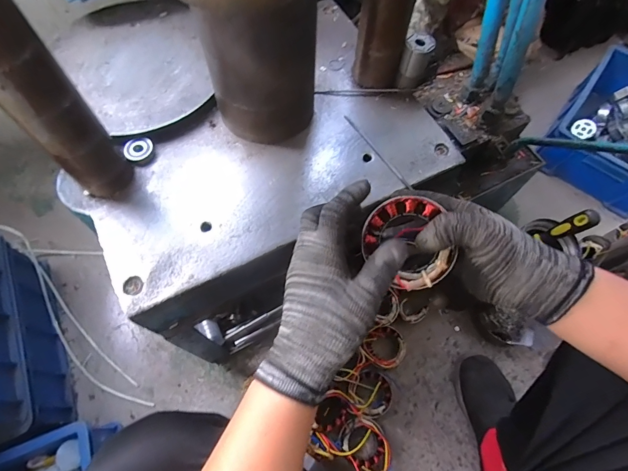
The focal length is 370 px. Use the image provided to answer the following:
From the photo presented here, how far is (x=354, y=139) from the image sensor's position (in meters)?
0.499

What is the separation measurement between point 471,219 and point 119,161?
1.320 feet

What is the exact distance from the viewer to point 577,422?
450mm

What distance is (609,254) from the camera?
0.771 meters

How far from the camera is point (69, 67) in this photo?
1.711 ft

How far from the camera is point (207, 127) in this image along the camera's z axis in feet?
1.648

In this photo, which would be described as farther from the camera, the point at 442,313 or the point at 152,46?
the point at 442,313

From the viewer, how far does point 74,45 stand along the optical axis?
53.8 cm

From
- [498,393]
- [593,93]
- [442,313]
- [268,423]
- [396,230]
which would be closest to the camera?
[268,423]

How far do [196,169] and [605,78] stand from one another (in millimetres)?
1261

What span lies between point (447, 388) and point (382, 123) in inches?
22.71

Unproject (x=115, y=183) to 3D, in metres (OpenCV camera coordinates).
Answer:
(-0.245, -0.064, 0.453)

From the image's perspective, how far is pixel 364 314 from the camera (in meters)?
0.288

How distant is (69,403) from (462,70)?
1003 mm

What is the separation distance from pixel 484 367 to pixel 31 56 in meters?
0.840

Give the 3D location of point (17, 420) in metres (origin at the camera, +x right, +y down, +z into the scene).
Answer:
(-0.490, 0.307, 0.606)

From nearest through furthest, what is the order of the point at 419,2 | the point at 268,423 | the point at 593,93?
the point at 268,423 → the point at 419,2 → the point at 593,93

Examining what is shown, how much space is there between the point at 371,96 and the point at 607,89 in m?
1.031

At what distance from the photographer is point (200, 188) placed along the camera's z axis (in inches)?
18.21

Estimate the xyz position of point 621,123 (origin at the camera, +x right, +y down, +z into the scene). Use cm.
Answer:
(78.9, -28.6, 94.0)

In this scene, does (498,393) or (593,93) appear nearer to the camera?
(498,393)

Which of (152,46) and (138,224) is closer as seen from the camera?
(138,224)

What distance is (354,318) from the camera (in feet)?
0.938
